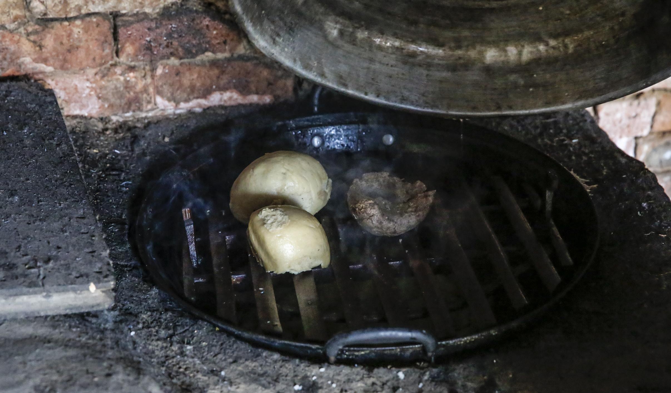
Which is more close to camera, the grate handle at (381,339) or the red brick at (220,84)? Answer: The grate handle
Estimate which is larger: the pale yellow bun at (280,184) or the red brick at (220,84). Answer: The red brick
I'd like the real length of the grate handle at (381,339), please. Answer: Around 10.1 cm
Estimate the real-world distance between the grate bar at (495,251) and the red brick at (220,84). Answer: Around 40.4 cm
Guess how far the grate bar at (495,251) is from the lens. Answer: Around 98.4 cm
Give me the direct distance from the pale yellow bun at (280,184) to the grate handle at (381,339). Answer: Around 21.6 cm
